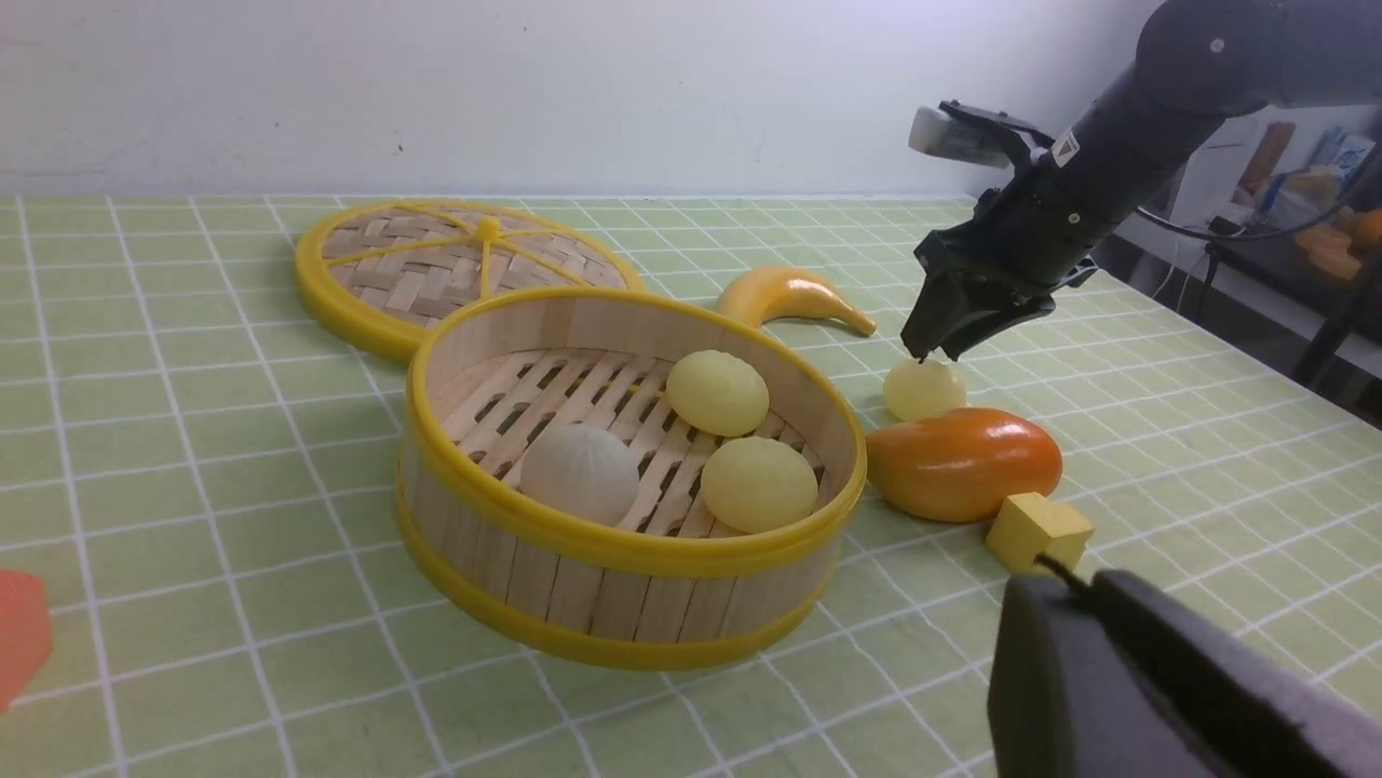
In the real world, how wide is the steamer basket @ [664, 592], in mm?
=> 196 mm
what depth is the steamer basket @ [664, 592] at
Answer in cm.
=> 38.3 cm
